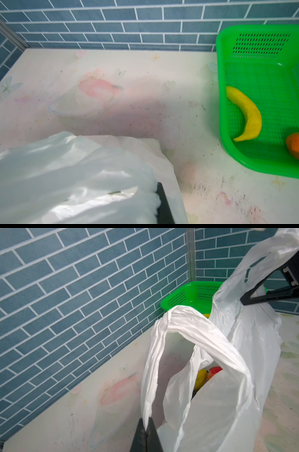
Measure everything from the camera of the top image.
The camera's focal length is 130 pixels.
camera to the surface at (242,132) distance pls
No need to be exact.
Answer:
About 31 cm.
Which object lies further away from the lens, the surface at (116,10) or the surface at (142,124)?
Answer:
The surface at (116,10) is further.
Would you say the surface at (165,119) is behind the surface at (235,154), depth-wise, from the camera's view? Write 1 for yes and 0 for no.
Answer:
1
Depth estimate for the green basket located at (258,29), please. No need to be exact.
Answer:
36 cm or so.
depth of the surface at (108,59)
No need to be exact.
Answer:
54 cm or so.
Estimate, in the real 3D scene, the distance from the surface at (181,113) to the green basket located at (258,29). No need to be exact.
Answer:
It's about 31 cm.
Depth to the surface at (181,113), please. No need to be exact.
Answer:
38 cm from the camera.
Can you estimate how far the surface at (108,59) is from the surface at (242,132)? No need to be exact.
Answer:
It comes to 53 cm.
